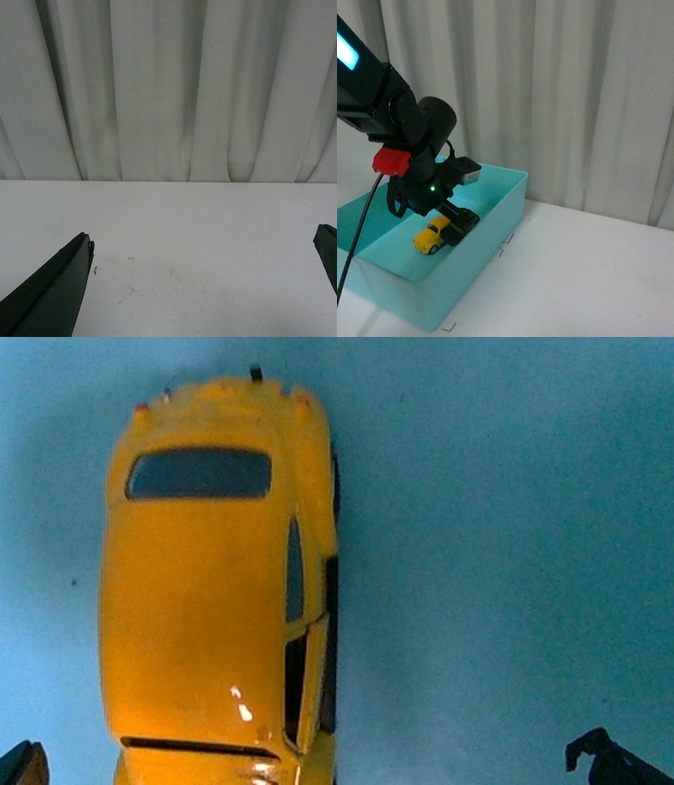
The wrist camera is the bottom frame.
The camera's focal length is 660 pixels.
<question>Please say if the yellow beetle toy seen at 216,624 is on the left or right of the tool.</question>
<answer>Left</answer>
